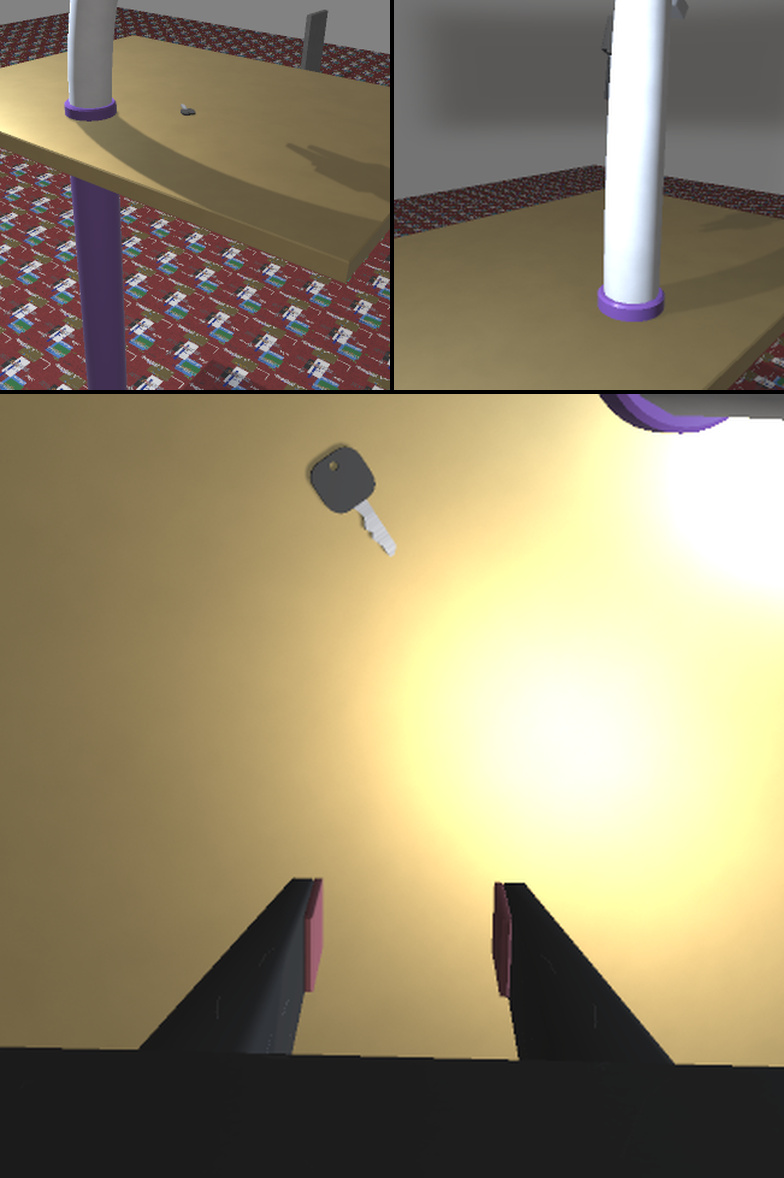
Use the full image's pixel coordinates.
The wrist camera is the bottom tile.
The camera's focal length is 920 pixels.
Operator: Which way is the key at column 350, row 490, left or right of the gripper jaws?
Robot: left
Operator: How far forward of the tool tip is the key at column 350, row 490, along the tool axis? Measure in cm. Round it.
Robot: 25 cm
